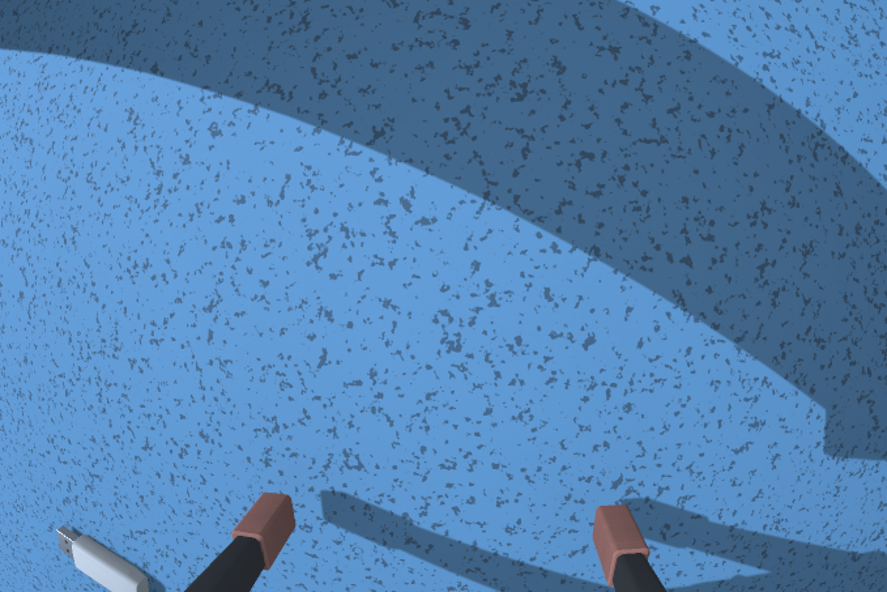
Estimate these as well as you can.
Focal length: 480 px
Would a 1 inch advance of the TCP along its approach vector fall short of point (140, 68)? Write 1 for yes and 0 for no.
0

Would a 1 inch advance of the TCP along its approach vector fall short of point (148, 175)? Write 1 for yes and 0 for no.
0

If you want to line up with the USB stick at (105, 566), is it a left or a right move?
Hmm, left.

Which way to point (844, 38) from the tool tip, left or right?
Point (844, 38)? right.

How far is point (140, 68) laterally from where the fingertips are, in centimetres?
9.4 centimetres to the left, more or less.

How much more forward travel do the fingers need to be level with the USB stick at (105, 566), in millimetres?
6 millimetres or so.

